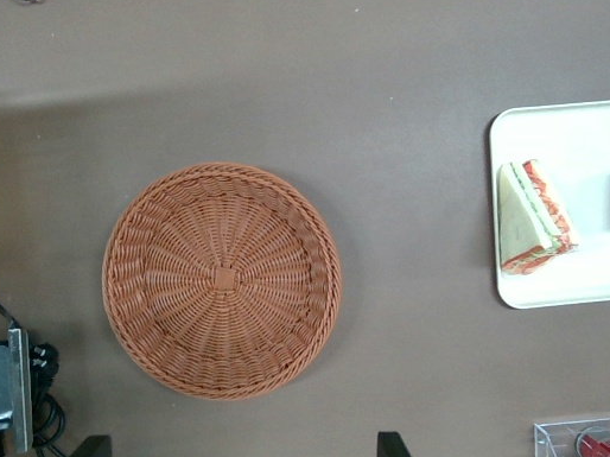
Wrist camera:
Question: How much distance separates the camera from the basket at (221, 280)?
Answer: Depth: 60 cm.

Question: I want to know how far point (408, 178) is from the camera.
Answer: Point (408, 178) sits about 61 cm away.

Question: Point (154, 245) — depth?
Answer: Its depth is about 60 cm.

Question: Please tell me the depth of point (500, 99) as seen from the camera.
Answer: The depth is 61 cm.

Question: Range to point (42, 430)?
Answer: Depth: 61 cm.

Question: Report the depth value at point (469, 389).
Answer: Looks like 62 cm.

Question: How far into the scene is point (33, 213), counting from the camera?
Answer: Estimated at 61 cm.

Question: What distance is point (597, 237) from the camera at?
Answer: 61 cm.

